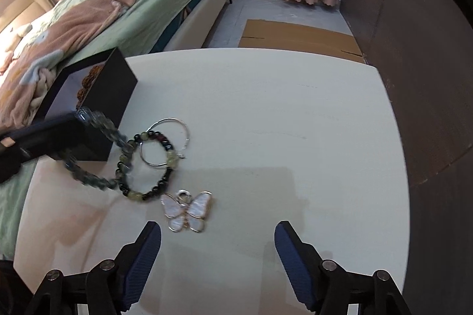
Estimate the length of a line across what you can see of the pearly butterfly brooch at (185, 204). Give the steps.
Physical span ≈ 2.9 cm
Opposite edges: (185, 228), (186, 191)
Apparent span = √((186 - 185)² + (228 - 191)²) = 37 px
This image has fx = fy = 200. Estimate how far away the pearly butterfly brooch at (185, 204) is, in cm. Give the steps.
Depth = focal length × physical span / apparent span = 200 × 2.9 / 37 = 15.7 cm
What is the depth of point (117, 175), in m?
0.171
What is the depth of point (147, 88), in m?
0.213
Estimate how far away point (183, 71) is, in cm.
21.2
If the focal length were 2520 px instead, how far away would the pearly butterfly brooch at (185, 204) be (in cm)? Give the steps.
Depth = focal length × physical span / apparent span = 2520 × 2.9 / 37 = 197.5 cm
